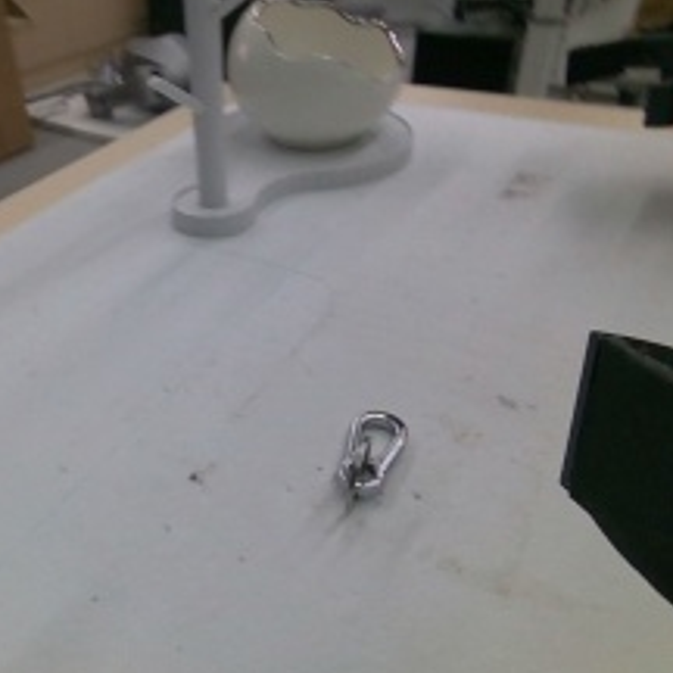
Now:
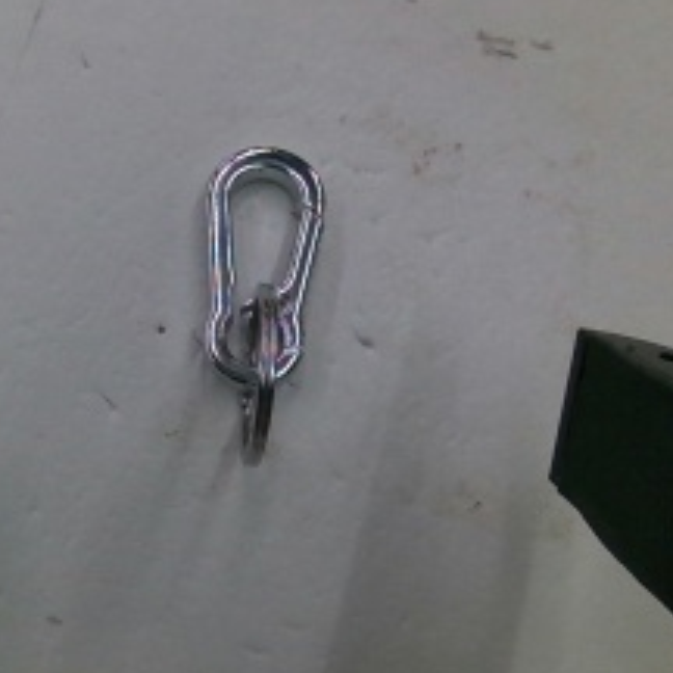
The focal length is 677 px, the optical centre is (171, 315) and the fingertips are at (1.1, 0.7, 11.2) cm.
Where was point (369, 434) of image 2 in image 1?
[410, 529]
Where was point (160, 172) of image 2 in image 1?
[332, 413]
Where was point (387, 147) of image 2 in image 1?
[443, 429]
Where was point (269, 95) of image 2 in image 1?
[390, 399]
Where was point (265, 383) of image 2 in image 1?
[362, 488]
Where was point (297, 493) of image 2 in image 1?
[369, 542]
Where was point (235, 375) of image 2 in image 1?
[350, 488]
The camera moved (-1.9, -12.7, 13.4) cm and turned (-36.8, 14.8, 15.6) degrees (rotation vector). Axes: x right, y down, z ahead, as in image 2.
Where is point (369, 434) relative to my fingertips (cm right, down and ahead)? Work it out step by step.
Match in image 1: (410, 529)
Lens distortion: small
Corrected for the turn = (410, 529) rotated by (36.8, -14.8, -15.6) degrees = (213, 34)
Disparity in y = 34 - 434 = -400 px
Pixels from centre = 34 - 315 = -281 px
Depth = (focal length · move down - pixels from centre · move ahead) / disparity = (677 · (-12.7) - (-281) · 13.4) / (-400) = (-8597.9 - (-3765.4)) / (-400) = -4832.5 / (-400) = 12.1 cm
Right of the camera = (x - centre x) · depth / focal length = (369 - 171) · 12.1 / 677 = 3.5 cm
Down from the camera = (y - centre y) · depth / focal length = (434 - 315) · 12.1 / 677 = 2.1 cm
Offset = (right, down, depth) - fingertips = (3.5, 2.1, 12.1) - (1.1, 0.7, 11.2) = (2.4, 1.4, 0.9) cm
Between the fingers? maybe
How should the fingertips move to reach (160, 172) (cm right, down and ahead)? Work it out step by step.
Match in image 1: (332, 413)
Lens distortion: small
Corrected for the turn = (332, 413) rotated by (36.8, -14.8, -15.6) degrees = (116, -76)
Disparity in y = -76 - 172 = -248 px
Pixels from centre = -76 - 315 = -391 px
Depth = (focal length · move down - pixels from centre · move ahead) / disparity = (677 · (-12.7) - (-391) · 13.4) / (-248) = (-8597.9 - (-5239.4)) / (-248) = -3358.5 / (-248) = 13.5 cm
Right of the camera = (x - centre x) · depth / focal length = (160 - 171) · 13.5 / 677 = -0.2 cm
Down from the camera = (y - centre y) · depth / focal length = (172 - 315) · 13.5 / 677 = -2.9 cm
Offset = (right, down, depth) - fingertips = (-0.2, -2.9, 13.5) - (1.1, 0.7, 11.2) = (-1.3, -3.6, 2.3) cm
Between the fingers? no
